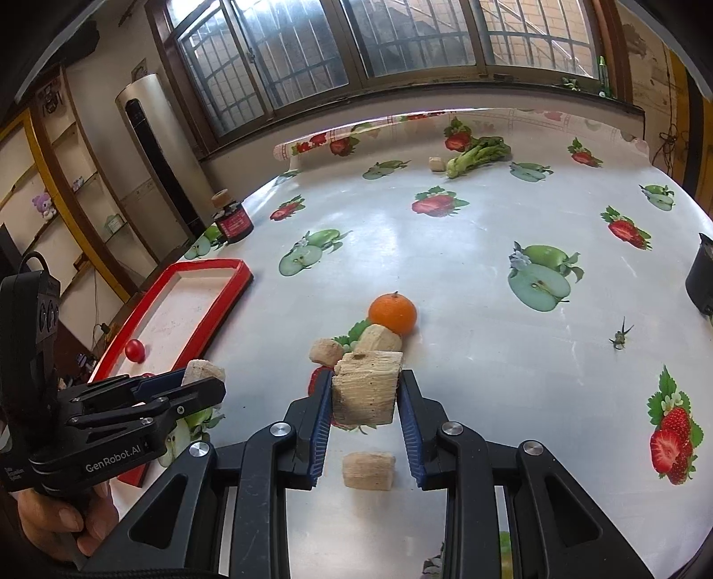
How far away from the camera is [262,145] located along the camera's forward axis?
1.45 metres

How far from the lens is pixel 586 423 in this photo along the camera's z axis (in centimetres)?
12.0

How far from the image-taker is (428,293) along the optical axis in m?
0.23

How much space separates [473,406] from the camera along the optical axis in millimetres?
158

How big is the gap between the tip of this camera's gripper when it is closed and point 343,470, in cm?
5.6

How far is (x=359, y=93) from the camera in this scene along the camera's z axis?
106.6 cm

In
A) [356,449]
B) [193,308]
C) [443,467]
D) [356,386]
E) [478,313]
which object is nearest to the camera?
[443,467]

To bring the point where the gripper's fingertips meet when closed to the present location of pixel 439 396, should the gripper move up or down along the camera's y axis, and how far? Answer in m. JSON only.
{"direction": "down", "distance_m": 0.023}

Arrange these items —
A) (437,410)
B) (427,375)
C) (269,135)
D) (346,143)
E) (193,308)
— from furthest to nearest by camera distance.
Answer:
(269,135)
(346,143)
(193,308)
(427,375)
(437,410)

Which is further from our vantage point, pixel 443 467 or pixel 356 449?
pixel 356 449

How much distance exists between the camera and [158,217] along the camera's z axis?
1.64 metres

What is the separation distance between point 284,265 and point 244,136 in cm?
169.2

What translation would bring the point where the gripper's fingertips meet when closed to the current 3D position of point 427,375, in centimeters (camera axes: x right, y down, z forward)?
(4.3, 1.1, 5.4)

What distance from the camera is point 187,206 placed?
61.34 inches

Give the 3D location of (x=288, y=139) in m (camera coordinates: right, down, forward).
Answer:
(-0.449, -0.998, 1.374)

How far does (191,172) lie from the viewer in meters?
1.50

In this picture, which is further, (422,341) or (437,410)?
(422,341)

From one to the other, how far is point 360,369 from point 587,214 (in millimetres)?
344

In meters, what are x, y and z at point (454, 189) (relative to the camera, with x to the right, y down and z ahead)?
(0.129, -0.168, 0.350)

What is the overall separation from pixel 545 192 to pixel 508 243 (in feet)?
0.48

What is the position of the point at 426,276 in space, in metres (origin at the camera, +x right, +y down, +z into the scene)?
(0.058, -0.028, 0.248)

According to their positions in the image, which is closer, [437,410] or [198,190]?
[437,410]

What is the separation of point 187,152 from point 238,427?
2.07 meters

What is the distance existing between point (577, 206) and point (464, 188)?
16.6 cm

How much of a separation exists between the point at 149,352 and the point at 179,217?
1.85 meters

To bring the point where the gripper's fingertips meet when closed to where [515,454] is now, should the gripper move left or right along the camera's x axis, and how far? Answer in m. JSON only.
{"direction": "right", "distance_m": 0.045}

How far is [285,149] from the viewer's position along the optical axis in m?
0.53
